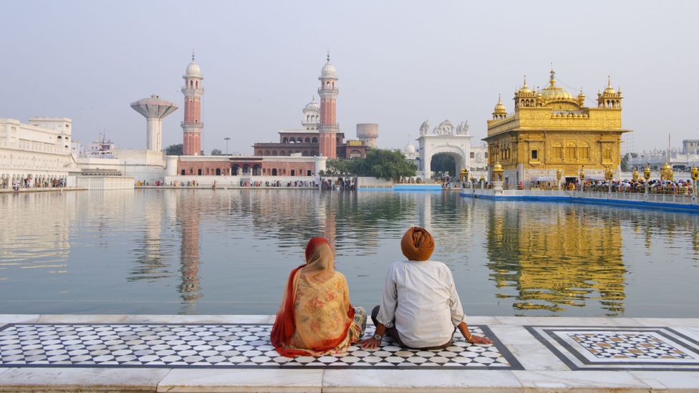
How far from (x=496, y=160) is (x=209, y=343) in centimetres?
4322

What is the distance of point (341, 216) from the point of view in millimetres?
19109

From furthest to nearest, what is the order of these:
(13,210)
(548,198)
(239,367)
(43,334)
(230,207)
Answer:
1. (548,198)
2. (230,207)
3. (13,210)
4. (43,334)
5. (239,367)

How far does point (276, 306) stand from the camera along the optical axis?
6.28 meters

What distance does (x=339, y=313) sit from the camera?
14.0ft

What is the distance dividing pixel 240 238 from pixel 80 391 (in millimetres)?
9223

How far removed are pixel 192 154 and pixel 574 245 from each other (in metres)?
68.0

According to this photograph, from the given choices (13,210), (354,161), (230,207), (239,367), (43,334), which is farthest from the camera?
(354,161)

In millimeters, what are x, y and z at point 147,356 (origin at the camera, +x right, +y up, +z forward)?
(-1427, -1126, 4129)

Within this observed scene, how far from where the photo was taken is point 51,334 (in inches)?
183

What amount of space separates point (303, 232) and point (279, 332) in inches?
374

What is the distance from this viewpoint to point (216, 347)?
14.4 feet

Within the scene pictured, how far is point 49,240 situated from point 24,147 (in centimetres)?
4316

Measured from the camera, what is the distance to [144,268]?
8617 mm

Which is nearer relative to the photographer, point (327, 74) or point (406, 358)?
point (406, 358)

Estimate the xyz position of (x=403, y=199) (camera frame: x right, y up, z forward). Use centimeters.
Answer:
(319, -17, 3450)

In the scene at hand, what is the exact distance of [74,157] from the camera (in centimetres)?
6359

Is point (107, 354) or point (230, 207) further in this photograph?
point (230, 207)

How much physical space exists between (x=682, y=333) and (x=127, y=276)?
6584 mm

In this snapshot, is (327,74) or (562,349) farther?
(327,74)

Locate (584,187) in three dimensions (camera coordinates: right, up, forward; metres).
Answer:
(14.09, 0.52, 35.19)

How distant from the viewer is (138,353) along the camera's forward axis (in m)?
4.18

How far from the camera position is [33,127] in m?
55.5
